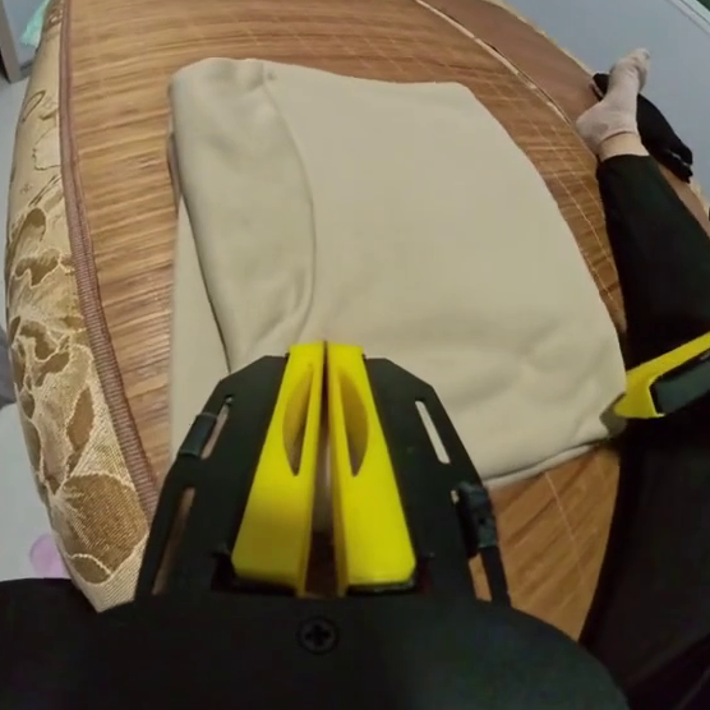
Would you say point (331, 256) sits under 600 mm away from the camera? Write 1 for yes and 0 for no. 1
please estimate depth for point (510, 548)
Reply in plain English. Point (510, 548) sits about 267 mm away.
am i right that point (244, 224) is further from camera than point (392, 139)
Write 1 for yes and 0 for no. 0
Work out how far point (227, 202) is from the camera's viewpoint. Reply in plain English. The depth is 216 mm.
